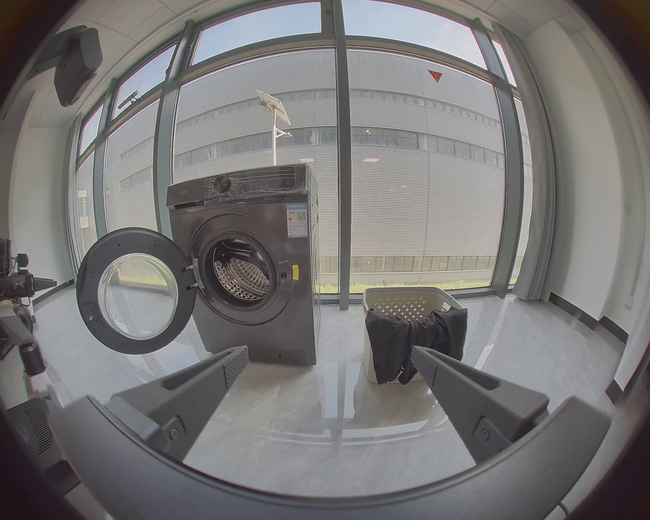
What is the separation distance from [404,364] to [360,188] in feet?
3.390

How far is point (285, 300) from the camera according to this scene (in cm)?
63.9

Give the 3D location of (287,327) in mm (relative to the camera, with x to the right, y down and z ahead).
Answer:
(-151, 271, 673)

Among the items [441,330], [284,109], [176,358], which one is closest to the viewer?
[441,330]

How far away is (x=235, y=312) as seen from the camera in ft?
2.196

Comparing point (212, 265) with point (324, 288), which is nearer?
point (212, 265)

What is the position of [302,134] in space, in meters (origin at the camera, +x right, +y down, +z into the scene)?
(-0.155, -0.856, 1.036)

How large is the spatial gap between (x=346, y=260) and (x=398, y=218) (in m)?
0.488

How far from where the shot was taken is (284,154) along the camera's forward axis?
107.8 centimetres

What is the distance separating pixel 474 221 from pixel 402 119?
971 millimetres

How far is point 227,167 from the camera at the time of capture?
111.2 centimetres

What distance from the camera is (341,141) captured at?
36.06 inches

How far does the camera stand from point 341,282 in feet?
3.818

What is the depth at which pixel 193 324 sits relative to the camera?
1.001m

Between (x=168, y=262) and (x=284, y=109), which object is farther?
(x=284, y=109)

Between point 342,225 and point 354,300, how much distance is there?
1.895ft

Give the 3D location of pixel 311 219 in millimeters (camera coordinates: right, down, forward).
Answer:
(-46, -134, 573)

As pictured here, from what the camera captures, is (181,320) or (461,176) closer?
(181,320)

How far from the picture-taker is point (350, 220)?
1.045 meters

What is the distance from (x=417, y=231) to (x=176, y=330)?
1.503 meters

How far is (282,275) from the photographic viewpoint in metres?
0.612

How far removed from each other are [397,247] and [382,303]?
60.4cm

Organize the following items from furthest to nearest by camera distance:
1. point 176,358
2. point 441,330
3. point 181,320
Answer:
1. point 176,358
2. point 181,320
3. point 441,330
